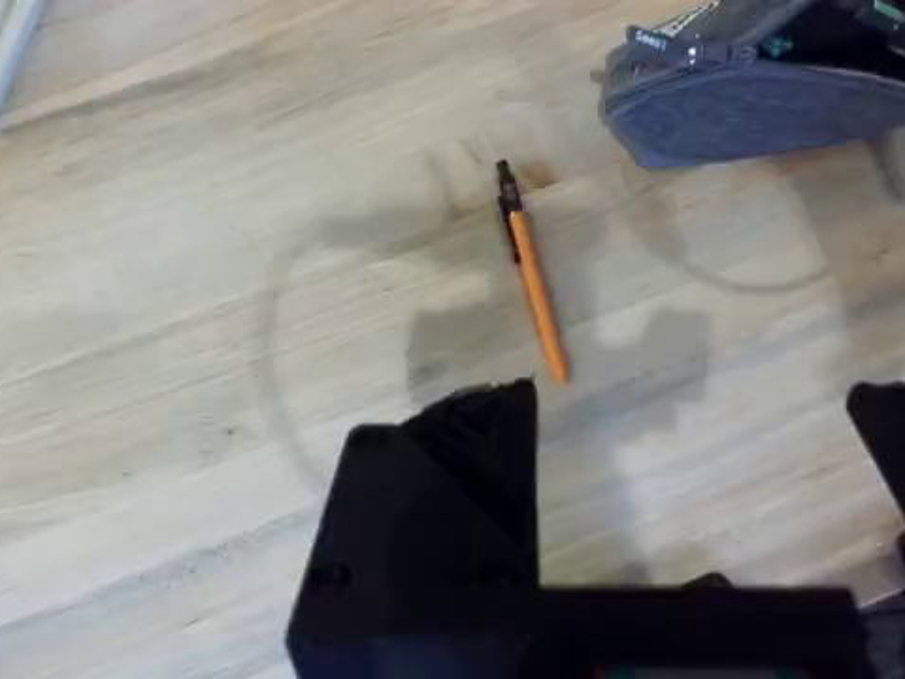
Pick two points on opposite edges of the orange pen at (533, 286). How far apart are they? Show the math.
Actual span: about 14.3 cm
Opposite edges: (499, 163), (560, 381)
Span in pixels = sqrt((560 - 499)^2 + (381 - 163)^2) = 226 px
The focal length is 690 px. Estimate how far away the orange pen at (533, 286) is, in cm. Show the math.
Distance = focal length * actual span / span in pixels = 690 * 14.3 / 226 = 43.7 cm
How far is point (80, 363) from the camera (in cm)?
41.6
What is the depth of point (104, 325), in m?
0.42
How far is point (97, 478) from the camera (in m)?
0.42
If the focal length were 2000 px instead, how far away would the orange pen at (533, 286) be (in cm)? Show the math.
Distance = focal length * actual span / span in pixels = 2000 * 14.3 / 226 = 126.5 cm
